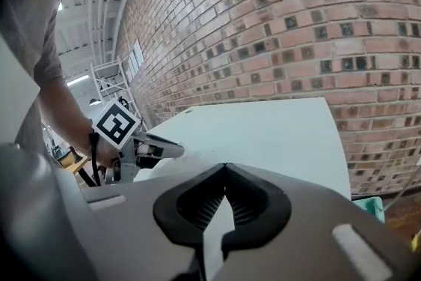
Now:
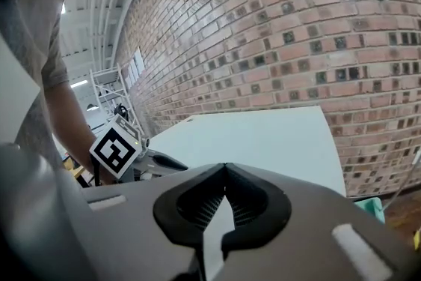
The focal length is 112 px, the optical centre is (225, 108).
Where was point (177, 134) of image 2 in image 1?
[174, 126]
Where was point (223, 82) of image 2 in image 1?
[221, 72]
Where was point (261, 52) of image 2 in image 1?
[261, 38]
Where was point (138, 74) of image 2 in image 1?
[138, 66]
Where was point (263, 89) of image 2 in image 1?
[264, 78]
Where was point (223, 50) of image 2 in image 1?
[222, 37]
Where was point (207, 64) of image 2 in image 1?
[205, 52]
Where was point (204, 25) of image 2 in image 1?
[201, 12]
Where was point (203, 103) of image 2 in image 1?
[202, 93]
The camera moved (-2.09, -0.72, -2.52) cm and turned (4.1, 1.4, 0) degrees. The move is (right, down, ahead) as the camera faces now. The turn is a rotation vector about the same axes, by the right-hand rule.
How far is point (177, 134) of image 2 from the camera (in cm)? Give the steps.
In image 1: (174, 126)
Lens distortion: small
With the camera's turn undone = (174, 126) rotated by (-4.1, -1.4, 0) degrees = (170, 135)
Parallax in x = 170 - 177 = -7 px, too small to triangulate
Depth ≈ 54.9 cm
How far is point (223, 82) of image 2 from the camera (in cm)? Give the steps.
In image 1: (221, 72)
Lens distortion: small
With the camera's turn undone = (221, 72) rotated by (-4.1, -1.4, 0) degrees = (218, 81)
Parallax in x = 218 - 223 = -5 px, too small to triangulate
Depth ≈ 60.9 cm
